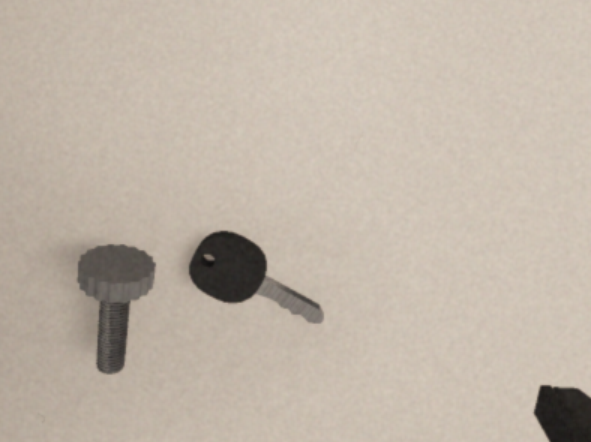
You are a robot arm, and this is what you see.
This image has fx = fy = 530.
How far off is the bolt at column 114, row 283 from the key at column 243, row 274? about 1.3 inches
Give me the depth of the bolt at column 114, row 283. about 5.2 inches
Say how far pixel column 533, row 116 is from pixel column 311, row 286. about 2.9 inches
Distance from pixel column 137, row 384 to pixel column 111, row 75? about 3.9 inches
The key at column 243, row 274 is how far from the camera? about 5.8 inches
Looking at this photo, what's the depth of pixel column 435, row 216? about 5.4 inches
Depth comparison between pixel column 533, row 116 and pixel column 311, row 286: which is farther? pixel column 311, row 286
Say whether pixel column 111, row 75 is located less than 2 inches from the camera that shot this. no
